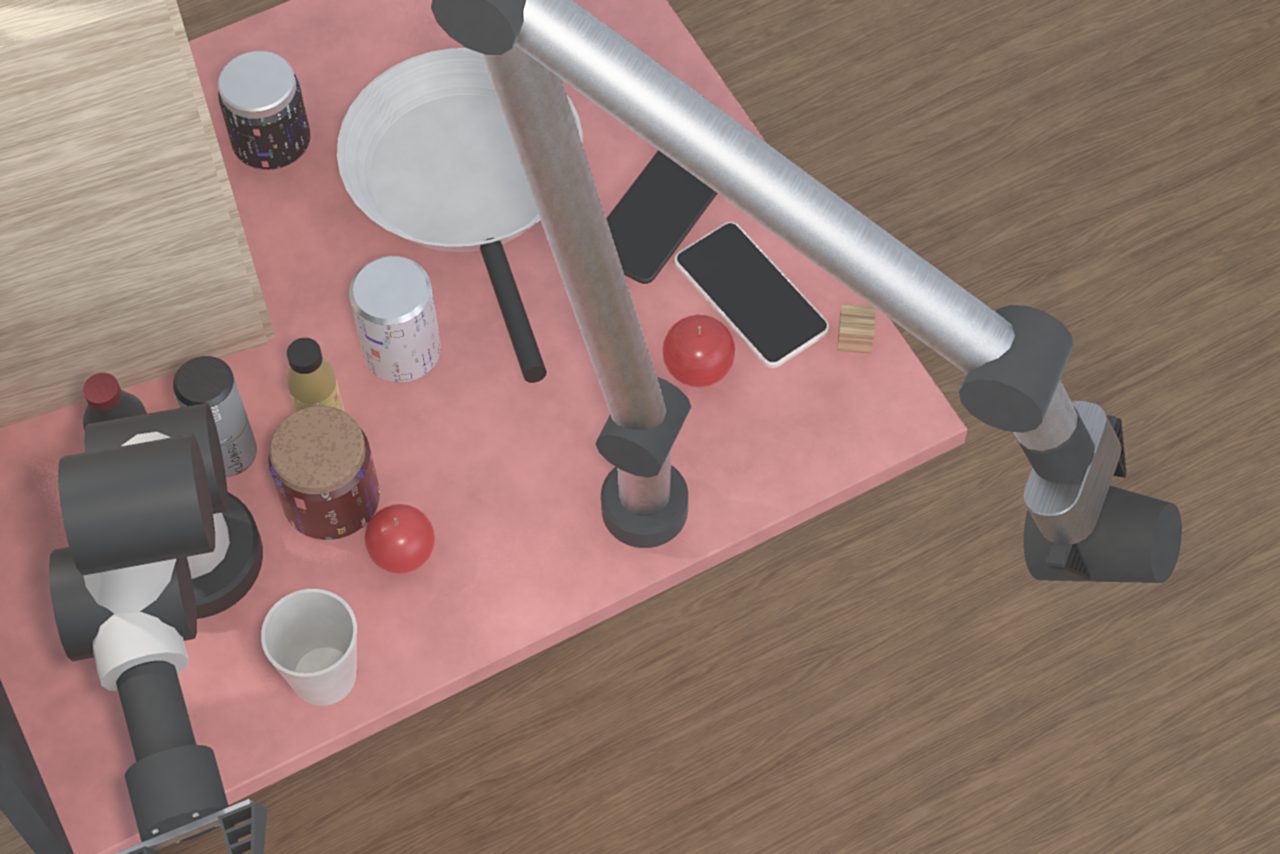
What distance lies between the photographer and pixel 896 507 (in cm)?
303.1

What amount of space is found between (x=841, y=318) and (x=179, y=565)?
0.663m

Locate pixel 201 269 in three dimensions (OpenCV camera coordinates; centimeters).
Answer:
(-38.9, -14.0, 193.3)

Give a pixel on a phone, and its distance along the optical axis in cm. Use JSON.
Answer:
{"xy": [751, 294], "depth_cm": 208.0}

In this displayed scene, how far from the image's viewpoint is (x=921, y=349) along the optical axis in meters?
3.156

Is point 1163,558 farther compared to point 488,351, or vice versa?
point 488,351

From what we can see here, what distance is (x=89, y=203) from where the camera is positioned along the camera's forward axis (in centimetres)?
180.2

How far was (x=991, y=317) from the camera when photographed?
1.477 metres

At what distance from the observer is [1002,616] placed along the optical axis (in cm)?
294.8

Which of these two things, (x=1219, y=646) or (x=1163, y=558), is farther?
(x=1219, y=646)

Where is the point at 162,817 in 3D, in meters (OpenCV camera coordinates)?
(-0.363, 0.297, 1.656)

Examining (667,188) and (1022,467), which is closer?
(667,188)

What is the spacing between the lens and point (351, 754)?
9.381 ft

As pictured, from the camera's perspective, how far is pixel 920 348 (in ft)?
10.358

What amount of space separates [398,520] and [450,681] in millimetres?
148

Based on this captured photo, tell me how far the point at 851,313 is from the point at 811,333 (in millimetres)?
44

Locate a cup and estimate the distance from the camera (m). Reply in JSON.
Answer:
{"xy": [313, 644], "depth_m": 1.902}

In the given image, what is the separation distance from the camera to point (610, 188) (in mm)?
2152

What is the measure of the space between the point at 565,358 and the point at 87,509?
575 millimetres
